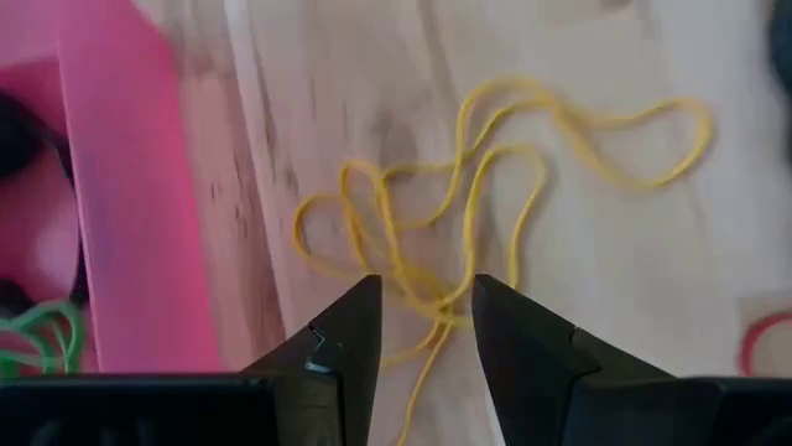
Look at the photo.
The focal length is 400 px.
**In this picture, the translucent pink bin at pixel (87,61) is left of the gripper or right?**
My answer: left.

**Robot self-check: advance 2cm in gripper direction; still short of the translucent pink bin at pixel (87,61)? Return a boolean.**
true

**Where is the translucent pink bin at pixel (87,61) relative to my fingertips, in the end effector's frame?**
You'd move 11.4cm left, 6.2cm up and 4.5cm forward.

